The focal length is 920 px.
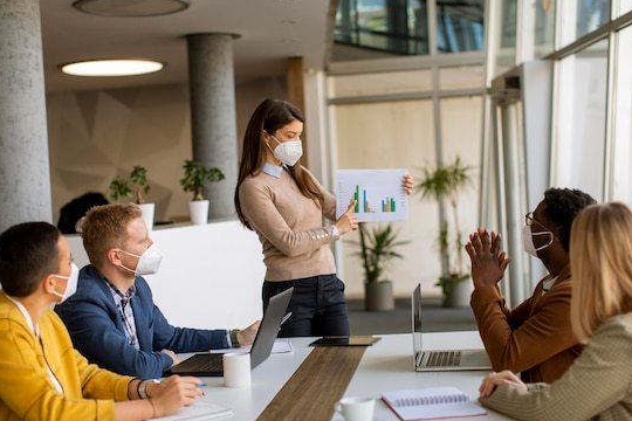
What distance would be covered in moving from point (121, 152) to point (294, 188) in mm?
9952

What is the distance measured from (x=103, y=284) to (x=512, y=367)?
1.33 m

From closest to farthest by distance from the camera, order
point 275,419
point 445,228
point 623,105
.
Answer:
point 275,419 → point 623,105 → point 445,228

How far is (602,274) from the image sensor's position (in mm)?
2149

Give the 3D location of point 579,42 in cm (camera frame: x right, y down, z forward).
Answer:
(197, -125, 683)

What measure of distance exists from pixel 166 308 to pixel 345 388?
365cm

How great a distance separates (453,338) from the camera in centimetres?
351

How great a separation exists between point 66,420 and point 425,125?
1000cm

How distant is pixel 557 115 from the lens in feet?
25.9

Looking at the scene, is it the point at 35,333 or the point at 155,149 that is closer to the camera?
the point at 35,333

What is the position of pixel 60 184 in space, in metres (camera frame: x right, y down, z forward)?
(-3.82, -0.39, 13.79)

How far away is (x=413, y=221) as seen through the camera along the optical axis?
12.0 m

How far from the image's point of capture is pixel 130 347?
2.90m

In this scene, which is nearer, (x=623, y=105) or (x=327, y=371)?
(x=327, y=371)

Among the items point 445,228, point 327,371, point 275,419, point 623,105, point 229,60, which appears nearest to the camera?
point 275,419

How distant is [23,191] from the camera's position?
5.32 metres

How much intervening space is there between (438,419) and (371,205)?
6.24 feet

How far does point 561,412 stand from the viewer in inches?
86.0

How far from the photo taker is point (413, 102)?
11.9 metres

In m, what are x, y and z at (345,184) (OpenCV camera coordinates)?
(0.13, -0.12, 4.06)

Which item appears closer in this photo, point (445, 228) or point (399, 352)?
point (399, 352)

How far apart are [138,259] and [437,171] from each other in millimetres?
8548

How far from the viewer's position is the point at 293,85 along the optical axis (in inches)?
451
